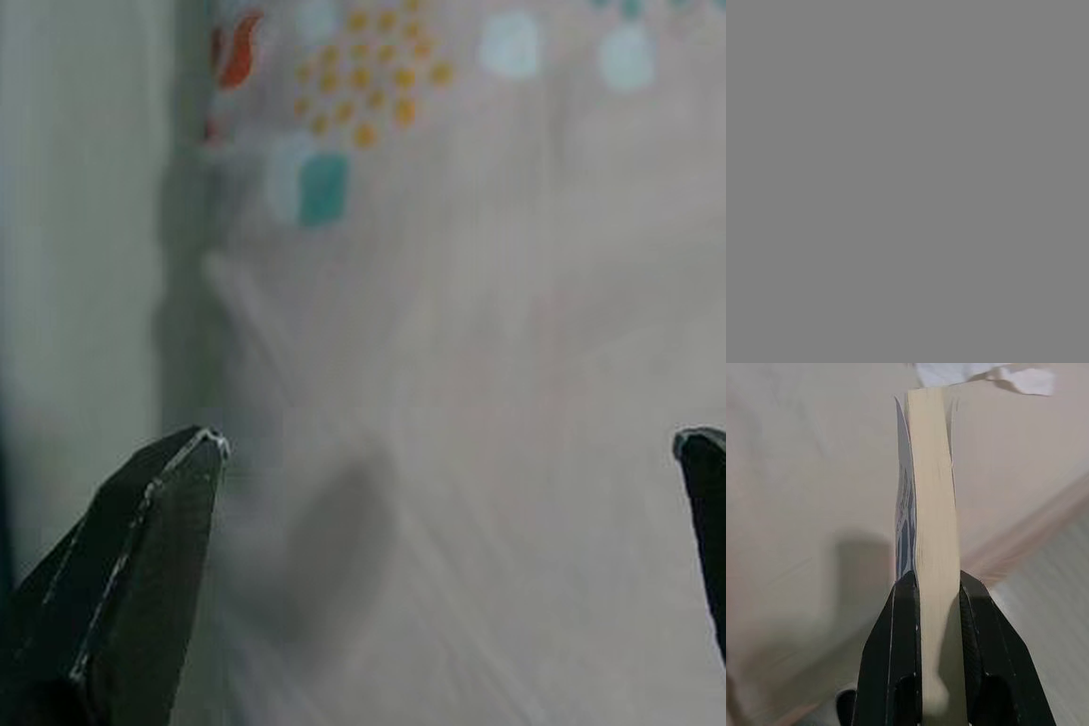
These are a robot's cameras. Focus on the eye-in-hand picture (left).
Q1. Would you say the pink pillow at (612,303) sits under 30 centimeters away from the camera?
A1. Yes.

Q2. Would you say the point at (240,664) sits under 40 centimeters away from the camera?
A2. Yes.

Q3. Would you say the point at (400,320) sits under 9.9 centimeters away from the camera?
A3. No.

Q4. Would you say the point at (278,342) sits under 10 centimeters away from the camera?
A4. No.

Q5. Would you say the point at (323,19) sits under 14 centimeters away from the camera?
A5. No.

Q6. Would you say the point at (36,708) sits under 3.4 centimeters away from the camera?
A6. No.

